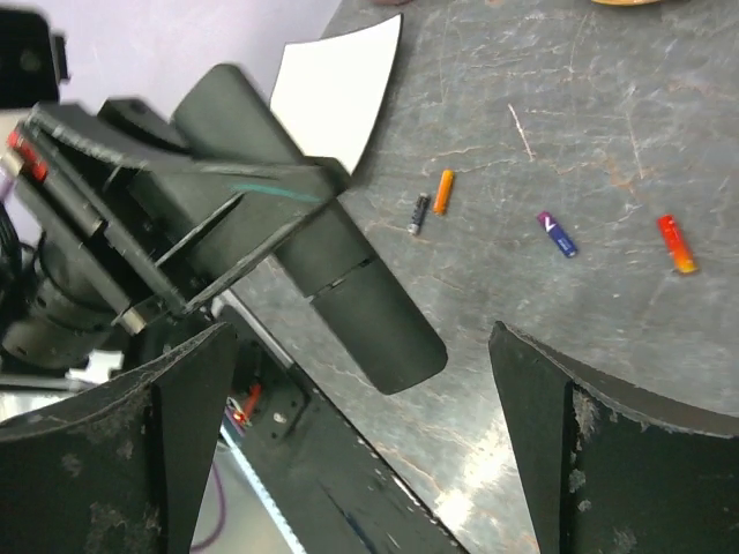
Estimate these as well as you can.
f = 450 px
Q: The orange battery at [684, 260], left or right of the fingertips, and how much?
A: right: 21.5 cm
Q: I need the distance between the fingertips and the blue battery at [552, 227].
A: ~26.1 cm
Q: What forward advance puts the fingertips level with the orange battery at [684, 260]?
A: ~11.4 cm
